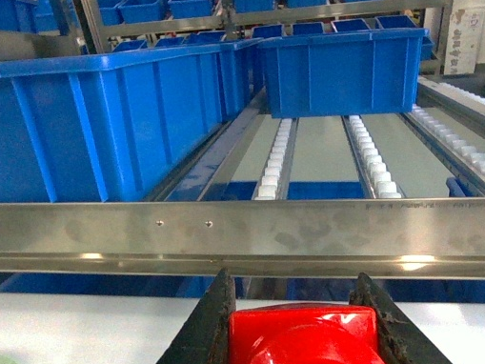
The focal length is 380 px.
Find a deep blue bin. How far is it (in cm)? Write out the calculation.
Pixel: (373, 80)
Edge pixels: (264, 77), (419, 69)
Span in pixels = √((419 - 264)² + (77 - 69)²) = 155 px
Real span ≈ 32.3 cm
Depth = focal length · real span / span in pixels = 380 · 32.3 / 155 = 79.2 cm
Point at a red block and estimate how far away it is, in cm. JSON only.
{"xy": [305, 359], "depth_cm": 6.7}
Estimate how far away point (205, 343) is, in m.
0.069
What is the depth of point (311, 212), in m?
0.394
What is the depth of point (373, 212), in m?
0.386
